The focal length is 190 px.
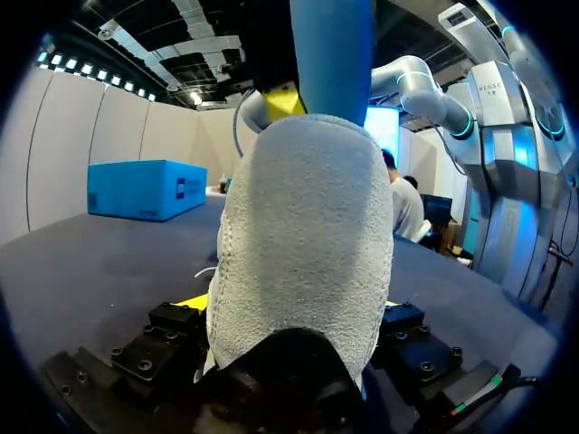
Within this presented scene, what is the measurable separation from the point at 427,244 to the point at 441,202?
1.899 ft

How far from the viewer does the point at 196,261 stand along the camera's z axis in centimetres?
21.9

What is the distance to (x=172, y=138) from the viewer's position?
2.10 m

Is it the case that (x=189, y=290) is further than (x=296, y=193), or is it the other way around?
(x=189, y=290)

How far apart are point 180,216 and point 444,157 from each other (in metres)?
3.54

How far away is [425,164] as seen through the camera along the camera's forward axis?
89.60 inches

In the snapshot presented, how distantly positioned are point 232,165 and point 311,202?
8.423ft

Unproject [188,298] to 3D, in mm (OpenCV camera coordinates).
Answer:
(-88, 69, 144)

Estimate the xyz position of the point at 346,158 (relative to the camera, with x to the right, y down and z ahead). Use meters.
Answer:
(0.020, -0.022, 0.062)

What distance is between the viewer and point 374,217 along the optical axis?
0.06 metres

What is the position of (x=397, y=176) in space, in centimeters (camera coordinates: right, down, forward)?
(68.2, -27.9, 102.8)

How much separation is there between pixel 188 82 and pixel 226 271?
6.43 meters

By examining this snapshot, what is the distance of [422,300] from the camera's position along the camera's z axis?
168 mm

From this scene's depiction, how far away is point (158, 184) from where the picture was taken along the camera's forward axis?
347 millimetres

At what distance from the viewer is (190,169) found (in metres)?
0.51

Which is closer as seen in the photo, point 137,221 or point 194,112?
point 137,221

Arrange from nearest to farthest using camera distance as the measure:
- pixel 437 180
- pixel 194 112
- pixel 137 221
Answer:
pixel 137 221 → pixel 194 112 → pixel 437 180

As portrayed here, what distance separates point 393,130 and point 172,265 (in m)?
2.07

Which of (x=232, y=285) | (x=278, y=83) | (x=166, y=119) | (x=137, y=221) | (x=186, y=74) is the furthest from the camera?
(x=186, y=74)

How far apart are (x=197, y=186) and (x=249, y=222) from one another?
622 millimetres

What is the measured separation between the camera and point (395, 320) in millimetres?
61

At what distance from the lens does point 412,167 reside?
7.210 ft
